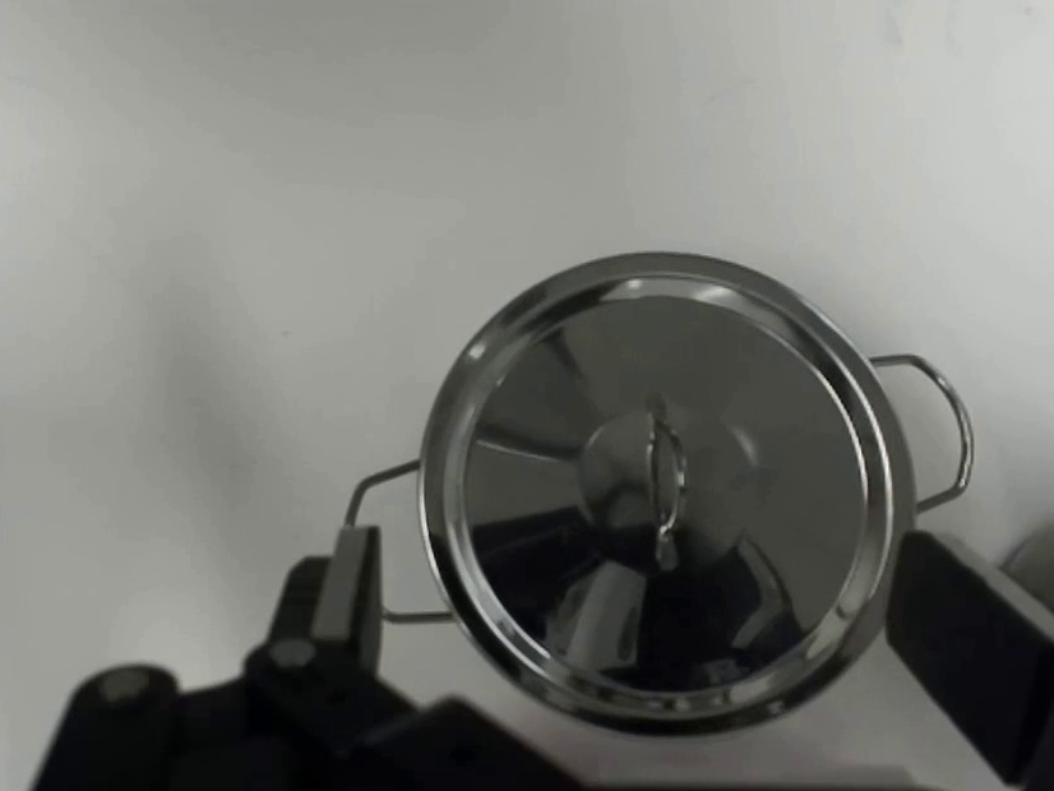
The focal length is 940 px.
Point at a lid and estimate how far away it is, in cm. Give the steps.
Position in the image: (668, 507)
Endpoints: (599, 723), (727, 263)
Size in pixels = √((727 − 599)² + (723 − 263)²) = 477 px
Actual size ≈ 9.7 cm
Depth = focal length × actual size / size in pixels = 940 × 9.7 / 477 = 19.1 cm
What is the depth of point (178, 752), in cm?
10.1
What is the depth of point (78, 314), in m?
0.27
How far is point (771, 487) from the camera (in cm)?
18.9
